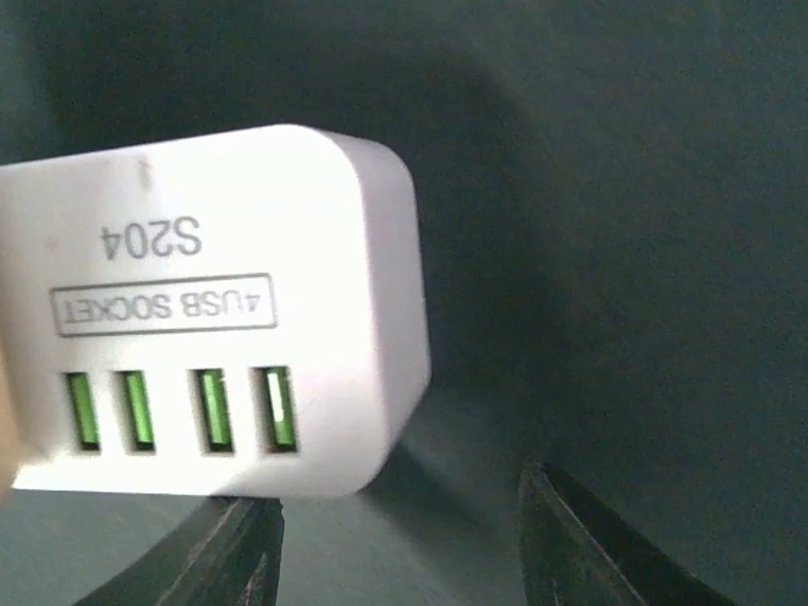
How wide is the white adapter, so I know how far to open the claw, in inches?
2.4 in
